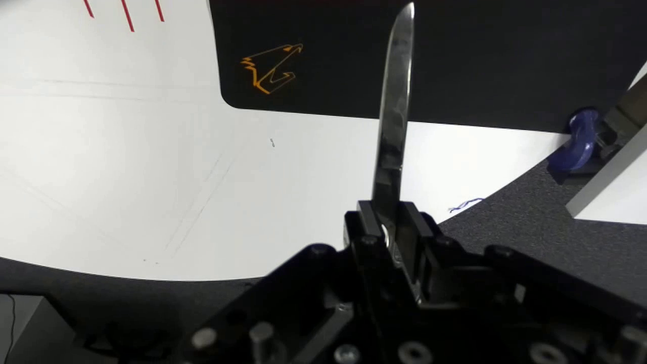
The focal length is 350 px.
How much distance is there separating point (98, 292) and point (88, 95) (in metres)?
2.220

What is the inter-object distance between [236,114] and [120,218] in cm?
27.3

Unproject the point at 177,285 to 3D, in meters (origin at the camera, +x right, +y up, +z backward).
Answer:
(-0.853, -0.633, -2.100)

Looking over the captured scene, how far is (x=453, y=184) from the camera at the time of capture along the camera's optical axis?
47.5cm

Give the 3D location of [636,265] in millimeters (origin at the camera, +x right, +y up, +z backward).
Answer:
(1873, -495, -2040)

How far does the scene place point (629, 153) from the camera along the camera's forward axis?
42.8 cm

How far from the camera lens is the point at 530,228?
176.8cm

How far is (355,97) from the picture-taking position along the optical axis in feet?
1.231

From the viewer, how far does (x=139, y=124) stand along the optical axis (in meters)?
0.399

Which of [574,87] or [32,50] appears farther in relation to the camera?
[574,87]

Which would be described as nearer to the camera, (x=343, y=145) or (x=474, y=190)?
(x=343, y=145)

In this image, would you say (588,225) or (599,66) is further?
(588,225)

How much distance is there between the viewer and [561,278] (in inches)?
4.11

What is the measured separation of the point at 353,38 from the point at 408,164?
184 mm

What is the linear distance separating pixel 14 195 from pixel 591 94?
2.405ft

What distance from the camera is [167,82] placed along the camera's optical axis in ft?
1.187

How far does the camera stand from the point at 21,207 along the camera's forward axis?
49.7cm

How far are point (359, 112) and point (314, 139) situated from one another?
2.52 inches

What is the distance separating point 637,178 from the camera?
1.459ft

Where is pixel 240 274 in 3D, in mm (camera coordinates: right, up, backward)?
(-142, -170, -633)

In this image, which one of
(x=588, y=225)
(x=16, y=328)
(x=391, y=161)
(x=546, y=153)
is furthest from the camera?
(x=16, y=328)

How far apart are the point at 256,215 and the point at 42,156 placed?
276mm

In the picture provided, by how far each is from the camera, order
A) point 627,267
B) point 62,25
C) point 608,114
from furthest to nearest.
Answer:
point 627,267
point 608,114
point 62,25
